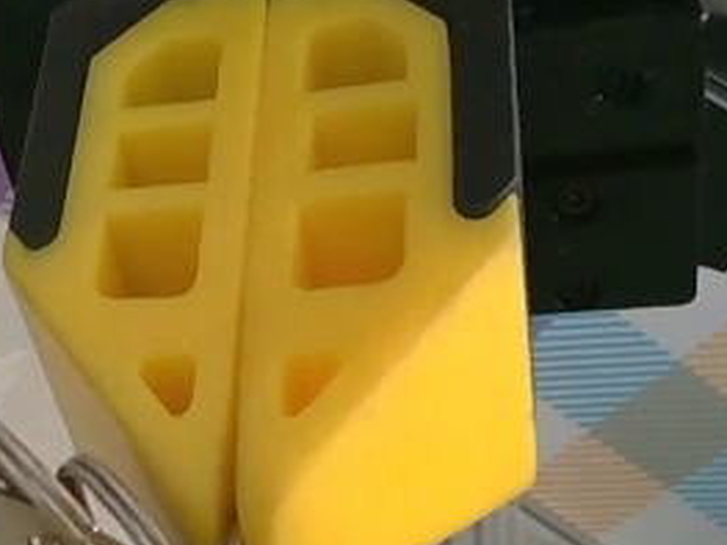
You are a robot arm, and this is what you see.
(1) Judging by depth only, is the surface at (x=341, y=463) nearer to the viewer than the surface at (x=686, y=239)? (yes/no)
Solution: Yes.
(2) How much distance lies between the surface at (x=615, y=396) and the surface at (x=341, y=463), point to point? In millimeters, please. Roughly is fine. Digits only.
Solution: 738
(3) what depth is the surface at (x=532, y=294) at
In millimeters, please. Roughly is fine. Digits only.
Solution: 165
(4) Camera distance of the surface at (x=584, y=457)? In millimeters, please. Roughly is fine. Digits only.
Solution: 832
